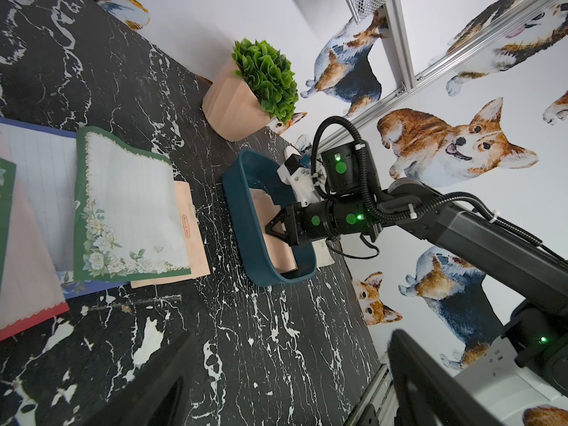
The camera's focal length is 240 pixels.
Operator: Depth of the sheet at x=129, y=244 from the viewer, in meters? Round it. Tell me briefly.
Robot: The sheet at x=129, y=244 appears at a camera distance of 0.26 m.
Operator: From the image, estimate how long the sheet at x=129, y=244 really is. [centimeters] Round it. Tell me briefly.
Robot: The object referred to as the sheet at x=129, y=244 is roughly 16 cm long.
